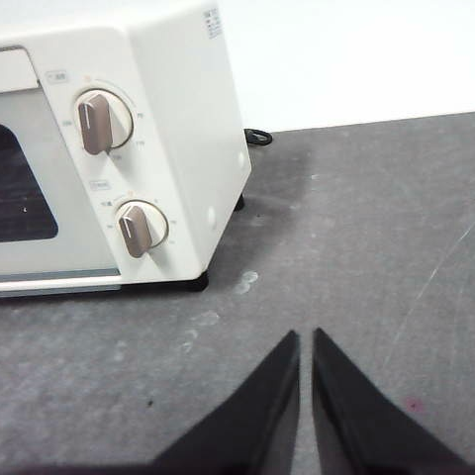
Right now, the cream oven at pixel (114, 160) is 22.1 cm from the gripper tips.
